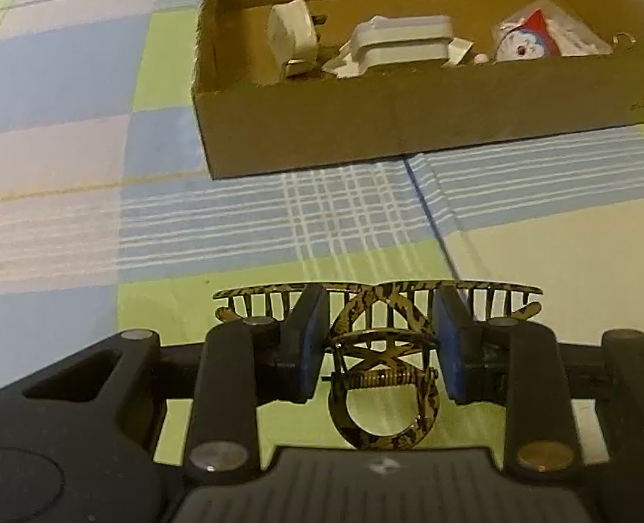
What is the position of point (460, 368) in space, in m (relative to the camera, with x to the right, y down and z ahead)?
(0.026, 0.022, 0.106)

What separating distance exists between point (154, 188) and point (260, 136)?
0.247ft

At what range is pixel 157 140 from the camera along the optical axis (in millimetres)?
354

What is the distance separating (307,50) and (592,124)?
20.4 cm

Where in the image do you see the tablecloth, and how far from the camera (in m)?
(26, 210), 0.318 m

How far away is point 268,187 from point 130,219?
8.5 centimetres

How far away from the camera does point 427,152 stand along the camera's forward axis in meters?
0.34

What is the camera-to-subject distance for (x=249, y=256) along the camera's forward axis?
0.30 metres

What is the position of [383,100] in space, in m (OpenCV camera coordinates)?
(0.034, -0.089, 0.300)

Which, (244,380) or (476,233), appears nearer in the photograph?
(244,380)

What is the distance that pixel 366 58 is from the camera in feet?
1.10

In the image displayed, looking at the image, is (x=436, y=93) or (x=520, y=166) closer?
(x=436, y=93)

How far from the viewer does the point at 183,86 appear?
15.27 inches

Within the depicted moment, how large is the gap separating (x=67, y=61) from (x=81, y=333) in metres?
0.27

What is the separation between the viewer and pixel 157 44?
16.80 inches

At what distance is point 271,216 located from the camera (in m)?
0.32

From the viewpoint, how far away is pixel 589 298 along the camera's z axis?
270mm

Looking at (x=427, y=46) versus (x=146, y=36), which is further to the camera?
(x=146, y=36)
